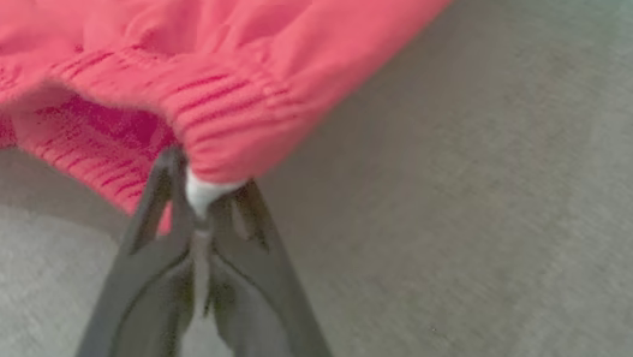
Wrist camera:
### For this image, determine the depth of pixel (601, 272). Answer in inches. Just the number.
7.3

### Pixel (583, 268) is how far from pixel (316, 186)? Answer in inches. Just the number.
3.0

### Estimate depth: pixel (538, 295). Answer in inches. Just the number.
7.0

